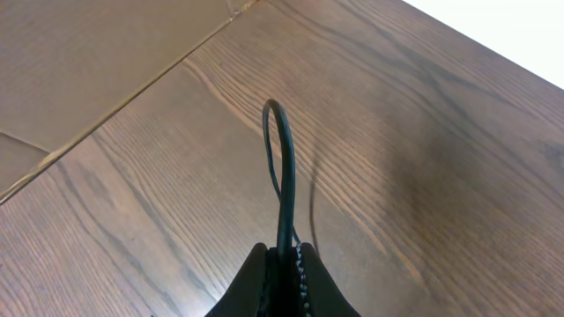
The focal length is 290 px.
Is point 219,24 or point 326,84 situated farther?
point 219,24

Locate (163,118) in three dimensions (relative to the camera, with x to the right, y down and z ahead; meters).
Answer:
(-0.197, -0.066, 0.466)

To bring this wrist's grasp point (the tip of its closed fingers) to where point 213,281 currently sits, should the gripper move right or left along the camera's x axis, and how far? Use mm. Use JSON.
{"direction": "left", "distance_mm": 90}

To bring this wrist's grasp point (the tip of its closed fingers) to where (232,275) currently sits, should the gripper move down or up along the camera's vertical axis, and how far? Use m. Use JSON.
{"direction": "down", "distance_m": 0.116}

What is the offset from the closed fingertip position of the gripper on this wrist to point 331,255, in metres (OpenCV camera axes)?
(0.061, 0.089, 0.266)

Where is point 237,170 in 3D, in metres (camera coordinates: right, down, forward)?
(-0.068, 0.017, 0.418)

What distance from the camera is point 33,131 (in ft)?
1.356

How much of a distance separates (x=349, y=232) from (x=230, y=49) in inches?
14.32

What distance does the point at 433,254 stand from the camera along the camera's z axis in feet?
1.142

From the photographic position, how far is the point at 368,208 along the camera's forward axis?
14.85 inches

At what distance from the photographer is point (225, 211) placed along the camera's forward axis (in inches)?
15.67

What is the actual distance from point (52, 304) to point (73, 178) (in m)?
0.178

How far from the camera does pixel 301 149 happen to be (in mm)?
418

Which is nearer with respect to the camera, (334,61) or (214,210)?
(214,210)

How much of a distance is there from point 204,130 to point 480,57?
44.3cm

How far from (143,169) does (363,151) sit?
0.331 m

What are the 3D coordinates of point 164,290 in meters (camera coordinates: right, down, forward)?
(-0.156, 0.171, 0.370)

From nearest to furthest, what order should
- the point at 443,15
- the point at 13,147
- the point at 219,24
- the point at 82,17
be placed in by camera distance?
the point at 82,17, the point at 13,147, the point at 443,15, the point at 219,24

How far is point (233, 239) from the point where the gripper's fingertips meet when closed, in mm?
304

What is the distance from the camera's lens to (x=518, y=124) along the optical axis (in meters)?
0.394

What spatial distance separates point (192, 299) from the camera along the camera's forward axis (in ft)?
1.186

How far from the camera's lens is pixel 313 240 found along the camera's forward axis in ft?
1.215

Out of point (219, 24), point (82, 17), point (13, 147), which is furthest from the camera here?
point (219, 24)

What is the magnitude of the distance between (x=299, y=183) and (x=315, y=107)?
12.3cm

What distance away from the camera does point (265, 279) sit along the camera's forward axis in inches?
2.88

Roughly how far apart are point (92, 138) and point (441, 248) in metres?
0.541

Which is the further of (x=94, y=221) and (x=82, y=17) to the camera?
(x=94, y=221)
